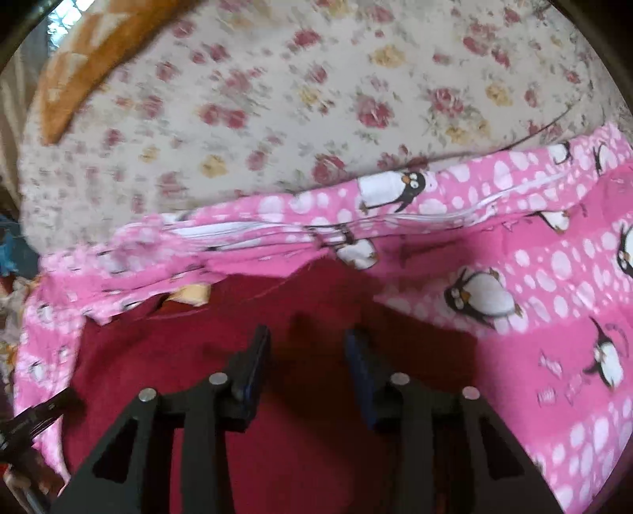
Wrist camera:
So how far away from us is pixel 263,123 in this picture? Roughly is fine.
About 17 centimetres from the camera.

Report the depth value at pixel 403,80. Roughly is fine.
Depth: 13 centimetres.

Between pixel 380,225 and pixel 505,321, which is nearer the lens?
Pixel 505,321 sits closer.

What's the camera's distance to pixel 395,271? Roughly is fine.
17 centimetres from the camera.

